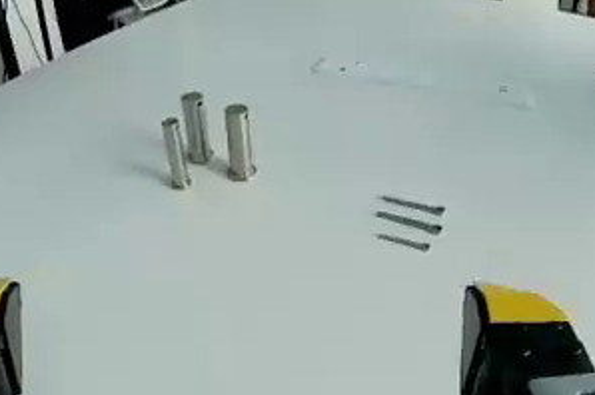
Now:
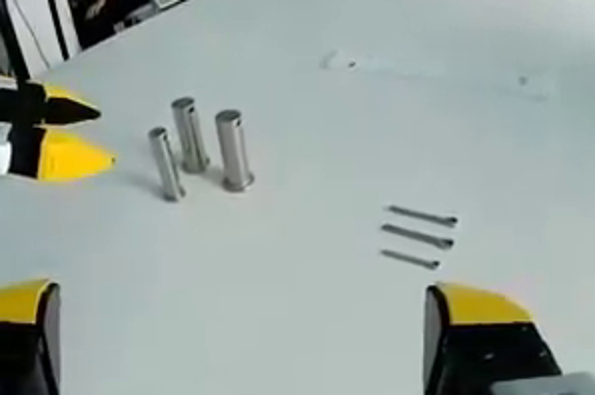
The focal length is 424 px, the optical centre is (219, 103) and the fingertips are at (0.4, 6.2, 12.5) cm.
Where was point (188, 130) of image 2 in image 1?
[195, 123]
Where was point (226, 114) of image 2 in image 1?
[234, 108]
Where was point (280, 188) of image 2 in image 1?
[281, 179]
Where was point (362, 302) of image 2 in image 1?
[361, 279]
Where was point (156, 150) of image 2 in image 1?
[168, 140]
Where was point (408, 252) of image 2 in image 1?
[399, 235]
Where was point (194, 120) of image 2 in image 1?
[202, 114]
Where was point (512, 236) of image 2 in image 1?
[500, 227]
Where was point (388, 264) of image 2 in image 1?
[382, 248]
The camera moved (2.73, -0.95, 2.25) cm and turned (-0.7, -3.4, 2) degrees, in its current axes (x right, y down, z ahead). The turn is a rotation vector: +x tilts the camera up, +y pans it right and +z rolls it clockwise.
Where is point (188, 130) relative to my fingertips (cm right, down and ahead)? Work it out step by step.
Same point in image 1: (195, 123)
Lens distortion: small
Without the rotation = (195, 123) rotated by (0.7, 3.4, -2) degrees = (221, 118)
Parallax in x = 221 - 188 = 33 px
Pixels from centre = 221 - 219 = 2 px
Depth = (focal length · move right - pixels from centre · move ahead) / parallax = (424 · 2.73 - 2 · 2.25) / 33 = (1157.52 - 4.5) / 33 = 1153.02 / 33 = 34.9 cm
Right of the camera = (x - centre x) · depth / focal length = (188 - 219) · 34.9 / 424 = -2.6 cm
Down from the camera = (y - centre y) · depth / focal length = (130 - 103) · 34.9 / 424 = 2.2 cm
Offset = (right, down, depth) - fingertips = (-2.6, 2.2, 34.9) - (0.4, 6.2, 12.5) = (-3.0, -4.0, 22.4) cm
Between the fingers? no
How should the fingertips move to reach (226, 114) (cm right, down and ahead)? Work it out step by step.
Same point in image 1: (234, 108)
Lens distortion: small
Without the rotation = (234, 108) rotated by (0.7, 3.4, -2) degrees = (259, 102)
Parallax in x = 259 - 226 = 33 px
Pixels from centre = 259 - 219 = 40 px
Depth = (focal length · move right - pixels from centre · move ahead) / parallax = (424 · 2.73 - 40 · 2.25) / 33 = (1157.52 - 90) / 33 = 1067.52 / 33 = 32.3 cm
Right of the camera = (x - centre x) · depth / focal length = (226 - 219) · 32.3 / 424 = 0.5 cm
Down from the camera = (y - centre y) · depth / focal length = (114 - 103) · 32.3 / 424 = 0.8 cm
Offset = (right, down, depth) - fingertips = (0.5, 0.8, 32.3) - (0.4, 6.2, 12.5) = (0.1, -5.4, 19.8) cm
Between the fingers? no
